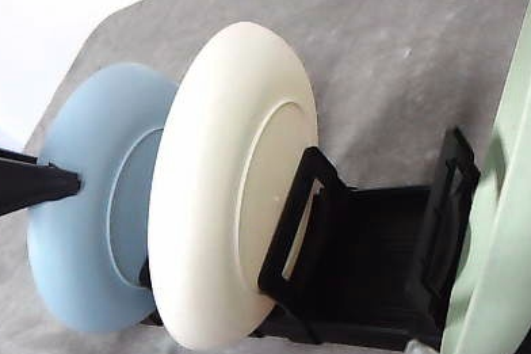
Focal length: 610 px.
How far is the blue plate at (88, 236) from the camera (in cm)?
40.6
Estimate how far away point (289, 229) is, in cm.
38.4
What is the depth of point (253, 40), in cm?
32.7
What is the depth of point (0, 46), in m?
1.084
